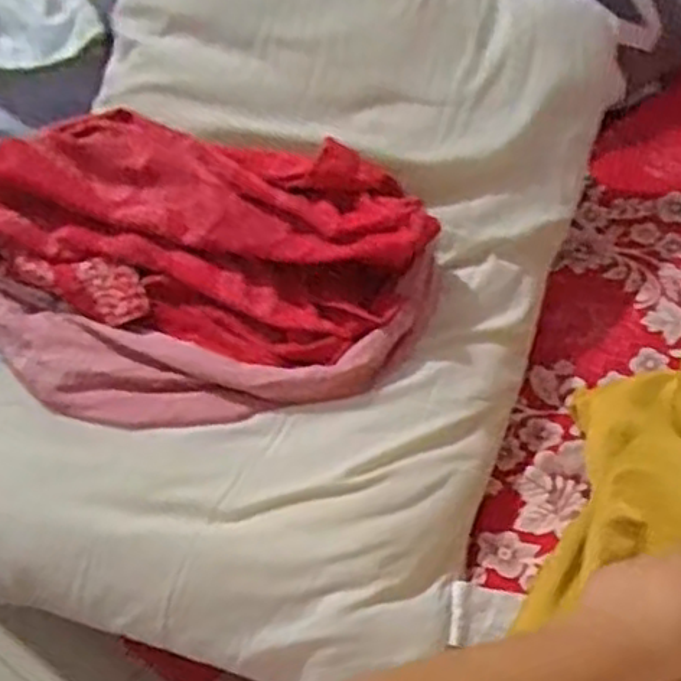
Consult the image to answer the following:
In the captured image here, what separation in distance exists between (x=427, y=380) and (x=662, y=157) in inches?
16.96

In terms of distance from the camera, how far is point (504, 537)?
2.288ft

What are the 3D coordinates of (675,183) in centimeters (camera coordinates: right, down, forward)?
(34.4, -15.9, 92.8)

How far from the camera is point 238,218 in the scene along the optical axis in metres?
0.708

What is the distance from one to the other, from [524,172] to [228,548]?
0.383 m

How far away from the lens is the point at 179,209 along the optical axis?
70.6 cm

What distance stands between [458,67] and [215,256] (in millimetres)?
248

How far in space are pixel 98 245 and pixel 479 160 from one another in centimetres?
30.2

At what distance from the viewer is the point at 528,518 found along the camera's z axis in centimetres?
71.1

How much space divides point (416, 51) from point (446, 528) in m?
0.378

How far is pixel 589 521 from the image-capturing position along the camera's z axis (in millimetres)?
612

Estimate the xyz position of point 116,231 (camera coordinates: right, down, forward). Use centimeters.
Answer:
(-16.2, -7.6, 71.7)

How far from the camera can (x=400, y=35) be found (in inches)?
29.86

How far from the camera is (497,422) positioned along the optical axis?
2.305 ft

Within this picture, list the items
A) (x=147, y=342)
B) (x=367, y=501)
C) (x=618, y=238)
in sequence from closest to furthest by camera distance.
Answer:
(x=367, y=501), (x=147, y=342), (x=618, y=238)

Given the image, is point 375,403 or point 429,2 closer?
point 375,403

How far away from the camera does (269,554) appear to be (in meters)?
0.633

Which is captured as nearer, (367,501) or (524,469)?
(367,501)

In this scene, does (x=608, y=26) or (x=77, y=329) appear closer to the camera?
(x=77, y=329)

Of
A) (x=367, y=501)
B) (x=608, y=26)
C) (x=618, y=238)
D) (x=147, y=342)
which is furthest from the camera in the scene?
(x=618, y=238)

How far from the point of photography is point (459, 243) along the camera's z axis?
74.3 cm

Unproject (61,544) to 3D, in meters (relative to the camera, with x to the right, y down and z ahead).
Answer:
(-0.201, 0.150, 0.678)

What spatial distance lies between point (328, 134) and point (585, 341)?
0.942 feet
